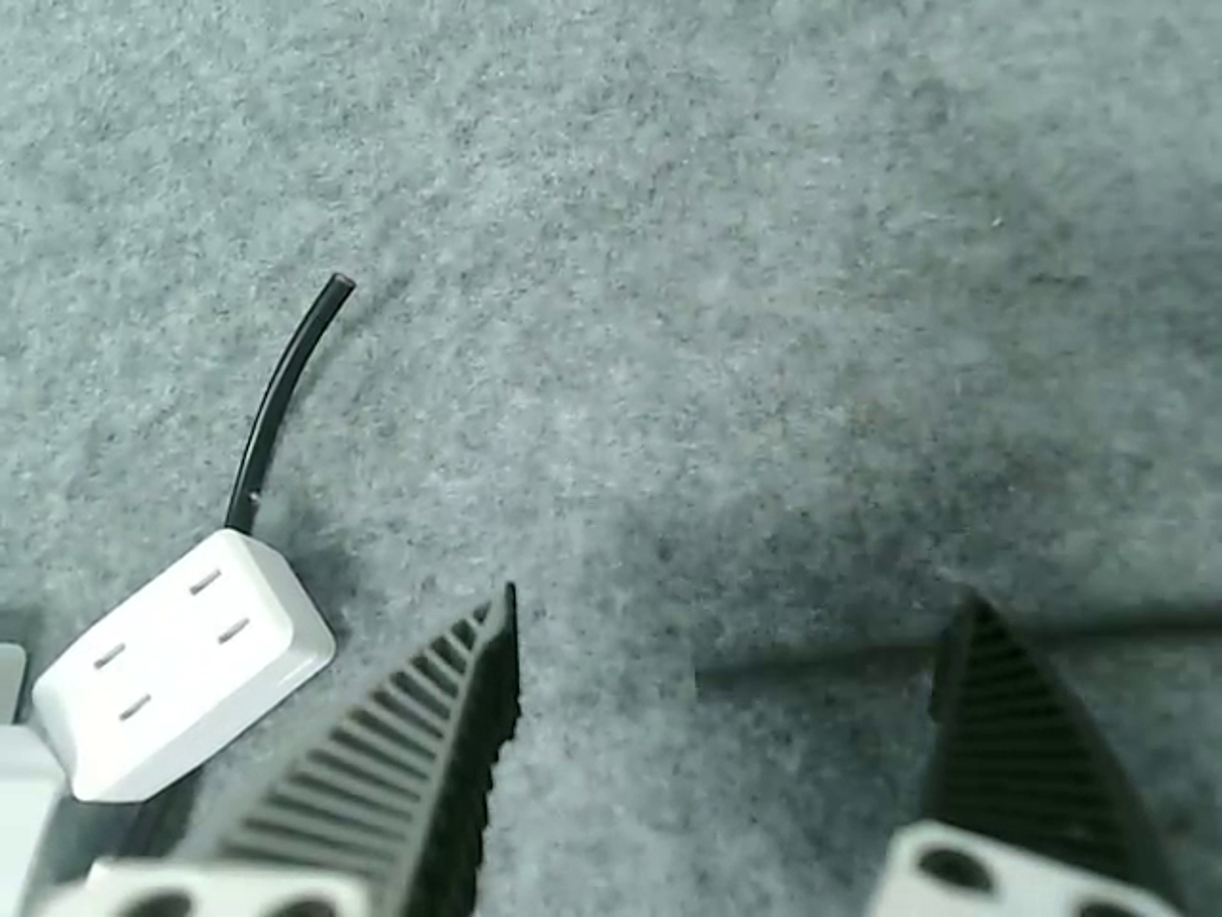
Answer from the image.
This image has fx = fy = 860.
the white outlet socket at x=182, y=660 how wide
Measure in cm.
3.0 centimeters
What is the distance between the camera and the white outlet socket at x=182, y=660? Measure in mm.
142 millimeters
